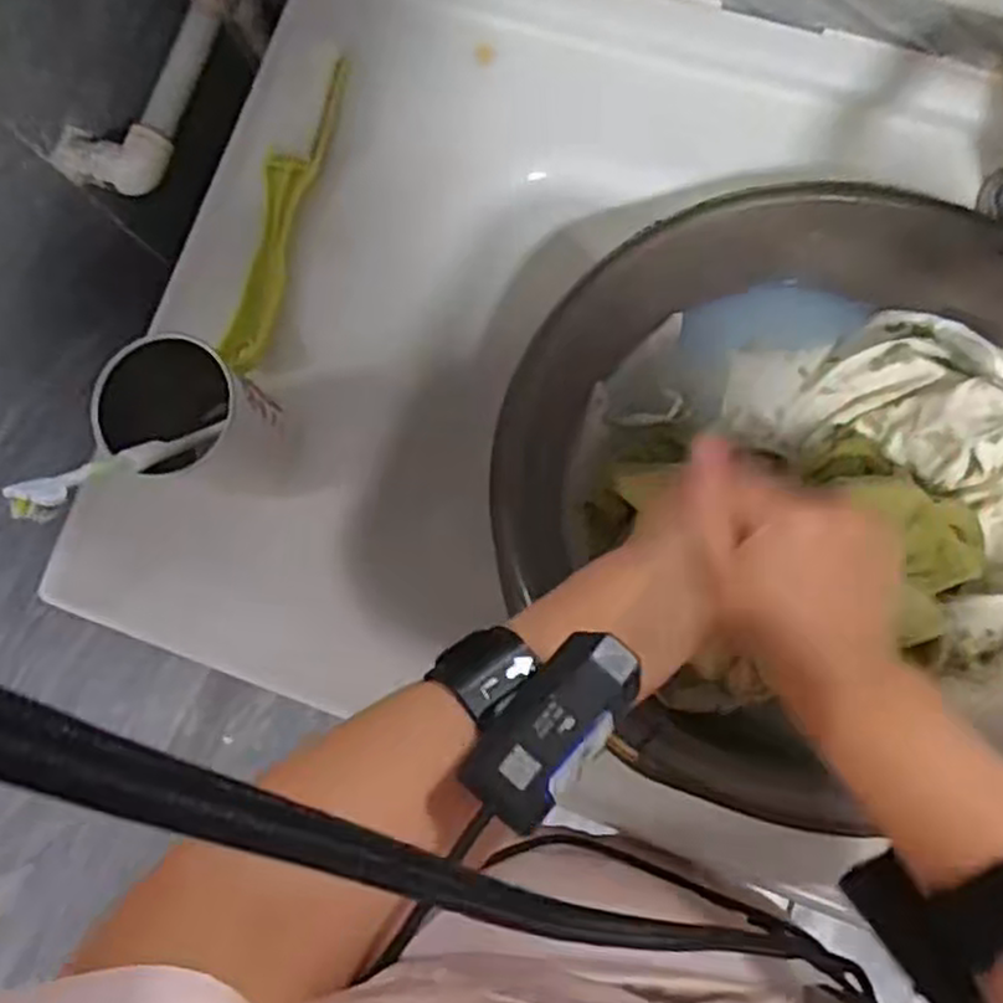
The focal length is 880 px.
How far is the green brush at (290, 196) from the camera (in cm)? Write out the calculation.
Edge pixels: (338, 59), (242, 376)
Physical span across the line of sight ~ 22.1 cm
Span in pixels = sqrt((338 - 242)**2 + (376 - 59)**2) = 331 px
Depth = focal length * physical span / span in pixels = 880 * 22.1 / 331 = 58.8 cm
